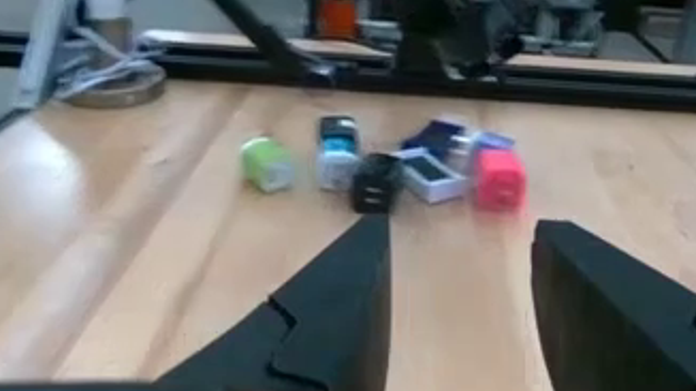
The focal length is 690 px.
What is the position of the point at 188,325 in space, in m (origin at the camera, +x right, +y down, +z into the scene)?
(-0.085, 0.069, 0.389)

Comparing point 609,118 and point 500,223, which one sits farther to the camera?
point 609,118

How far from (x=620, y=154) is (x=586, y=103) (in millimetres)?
122

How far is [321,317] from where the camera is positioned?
0.07 m

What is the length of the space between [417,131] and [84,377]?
37.5 centimetres

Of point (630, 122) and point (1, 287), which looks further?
point (630, 122)

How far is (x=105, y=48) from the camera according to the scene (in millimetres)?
664

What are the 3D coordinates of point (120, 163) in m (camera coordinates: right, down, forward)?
(-0.179, -0.027, 0.561)

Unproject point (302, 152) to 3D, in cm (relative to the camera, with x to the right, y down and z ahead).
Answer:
(-3.8, -3.8, 59.2)

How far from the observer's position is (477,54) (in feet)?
1.51

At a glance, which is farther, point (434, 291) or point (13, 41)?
point (13, 41)

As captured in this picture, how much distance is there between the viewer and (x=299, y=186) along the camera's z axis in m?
0.54

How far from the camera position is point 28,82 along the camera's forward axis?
666 mm

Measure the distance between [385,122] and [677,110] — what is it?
1.051ft

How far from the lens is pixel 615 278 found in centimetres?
8.0

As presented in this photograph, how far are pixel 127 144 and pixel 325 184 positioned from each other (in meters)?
0.19

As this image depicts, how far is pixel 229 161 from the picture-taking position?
1.874 feet

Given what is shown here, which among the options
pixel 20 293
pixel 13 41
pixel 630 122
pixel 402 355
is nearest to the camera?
pixel 402 355

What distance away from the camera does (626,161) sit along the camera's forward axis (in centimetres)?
59.7

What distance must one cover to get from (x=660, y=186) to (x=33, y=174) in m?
0.50

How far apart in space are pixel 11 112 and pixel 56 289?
0.980 feet

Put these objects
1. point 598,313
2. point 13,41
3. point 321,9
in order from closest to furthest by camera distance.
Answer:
1. point 598,313
2. point 13,41
3. point 321,9

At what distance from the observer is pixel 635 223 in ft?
1.65
